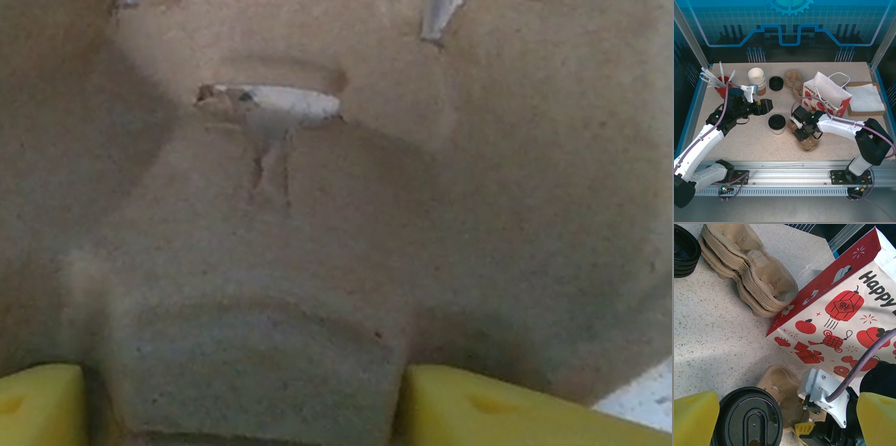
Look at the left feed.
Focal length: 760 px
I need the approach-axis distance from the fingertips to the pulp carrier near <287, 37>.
~4.2 centimeters
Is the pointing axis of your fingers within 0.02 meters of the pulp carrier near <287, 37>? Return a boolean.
False
